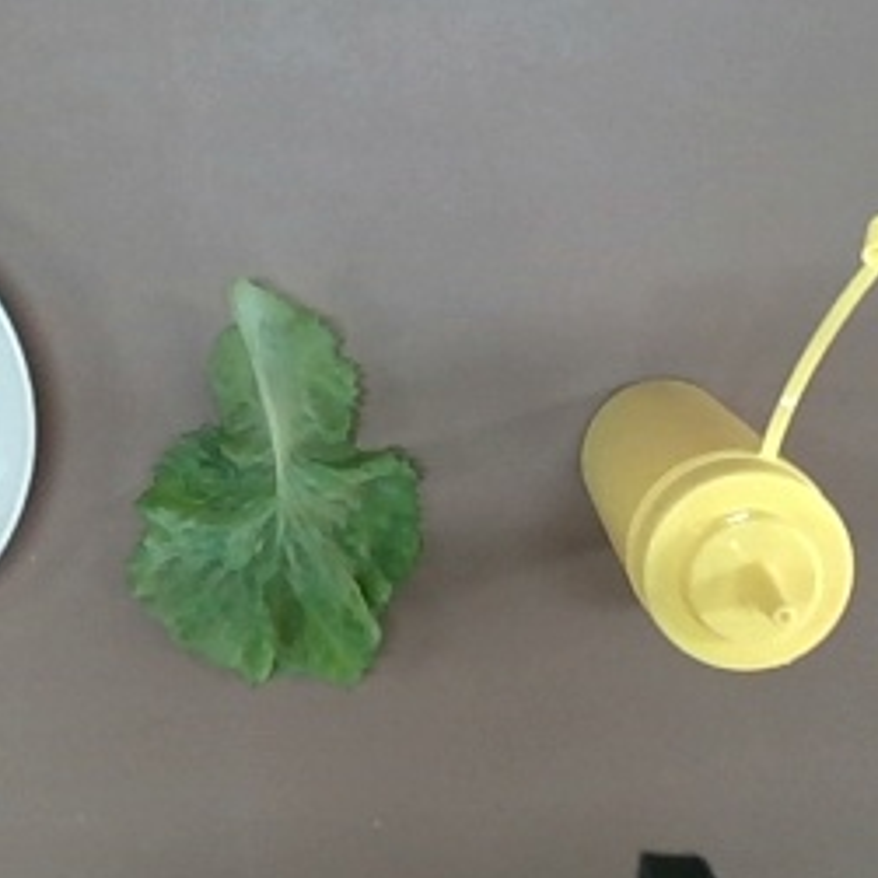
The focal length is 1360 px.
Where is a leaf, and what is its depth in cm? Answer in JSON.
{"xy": [281, 536], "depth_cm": 55.4}
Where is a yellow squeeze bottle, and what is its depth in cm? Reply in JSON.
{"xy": [732, 547], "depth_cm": 38.7}
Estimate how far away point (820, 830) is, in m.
0.58
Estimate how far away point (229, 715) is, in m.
0.59
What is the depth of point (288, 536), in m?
0.55
